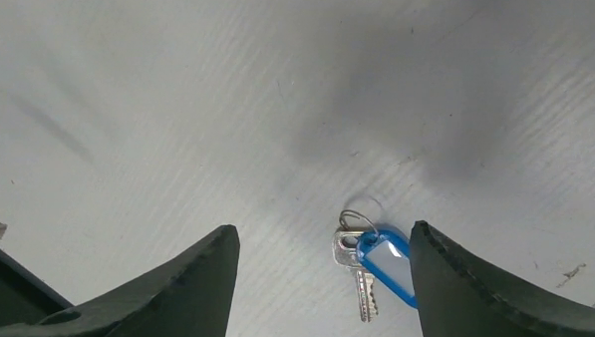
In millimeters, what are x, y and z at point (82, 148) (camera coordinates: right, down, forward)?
(-106, -10, 219)

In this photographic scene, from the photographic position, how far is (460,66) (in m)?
0.145

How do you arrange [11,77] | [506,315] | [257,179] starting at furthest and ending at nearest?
[11,77] > [257,179] > [506,315]

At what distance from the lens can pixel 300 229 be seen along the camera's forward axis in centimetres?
19.7

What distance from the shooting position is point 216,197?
0.205 meters

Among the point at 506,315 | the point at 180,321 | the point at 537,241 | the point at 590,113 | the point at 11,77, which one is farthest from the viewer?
the point at 11,77

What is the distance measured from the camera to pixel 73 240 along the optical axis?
0.253 m

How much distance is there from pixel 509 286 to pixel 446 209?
3.35 inches

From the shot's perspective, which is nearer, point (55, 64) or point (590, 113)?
point (590, 113)

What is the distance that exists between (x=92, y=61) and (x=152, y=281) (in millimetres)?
136

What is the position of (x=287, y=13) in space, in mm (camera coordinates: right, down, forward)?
(-3, -56, 158)

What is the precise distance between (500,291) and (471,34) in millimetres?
91

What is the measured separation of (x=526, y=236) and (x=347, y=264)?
0.077 metres

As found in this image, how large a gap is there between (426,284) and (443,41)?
81mm

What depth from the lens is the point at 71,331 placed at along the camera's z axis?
62 mm

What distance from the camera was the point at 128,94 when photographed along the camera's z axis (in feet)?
0.645

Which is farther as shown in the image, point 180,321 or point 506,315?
point 180,321

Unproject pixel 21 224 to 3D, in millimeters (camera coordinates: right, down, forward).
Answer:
(-162, 33, 262)

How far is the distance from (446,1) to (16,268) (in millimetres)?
298

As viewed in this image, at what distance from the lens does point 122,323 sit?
0.230 ft

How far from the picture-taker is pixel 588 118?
5.43 inches

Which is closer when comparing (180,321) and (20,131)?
(180,321)

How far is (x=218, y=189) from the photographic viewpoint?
0.202m
